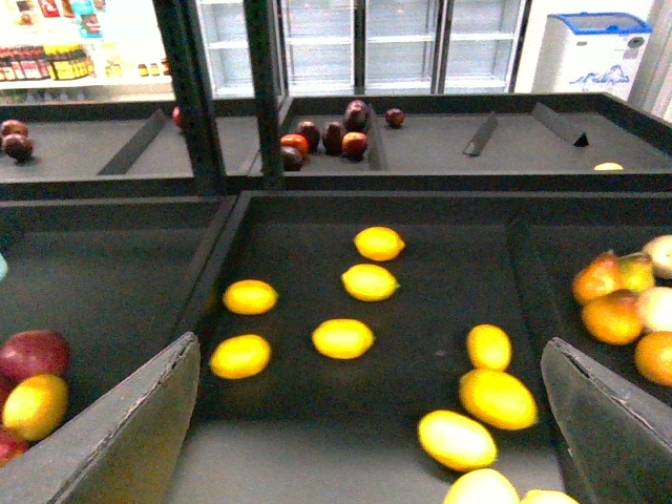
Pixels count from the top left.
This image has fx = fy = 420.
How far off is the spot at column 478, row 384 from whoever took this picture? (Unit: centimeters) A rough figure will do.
Its depth is about 52 cm.
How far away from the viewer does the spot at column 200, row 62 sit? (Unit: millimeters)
The depth is 781 mm.
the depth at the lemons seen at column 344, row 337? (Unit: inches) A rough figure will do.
That's 24 in.
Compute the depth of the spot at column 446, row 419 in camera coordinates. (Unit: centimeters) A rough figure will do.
It's 48 cm away.
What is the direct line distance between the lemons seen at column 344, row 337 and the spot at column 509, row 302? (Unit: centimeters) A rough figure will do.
The distance is about 31 cm.
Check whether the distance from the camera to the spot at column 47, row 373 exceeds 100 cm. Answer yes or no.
No
